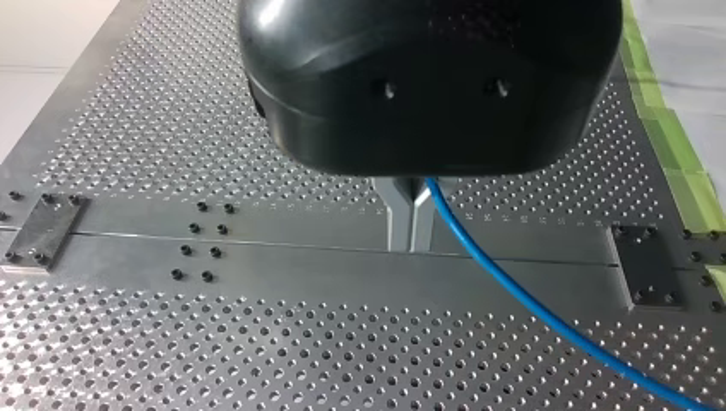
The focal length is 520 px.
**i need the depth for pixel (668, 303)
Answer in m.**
~0.504 metres

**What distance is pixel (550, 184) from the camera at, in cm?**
~60.7 centimetres

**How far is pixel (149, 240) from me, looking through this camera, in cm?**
~54.7 centimetres

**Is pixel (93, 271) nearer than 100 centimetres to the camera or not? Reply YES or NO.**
YES

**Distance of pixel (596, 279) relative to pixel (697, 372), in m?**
~0.116 metres

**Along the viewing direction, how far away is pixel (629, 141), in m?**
~0.657 metres

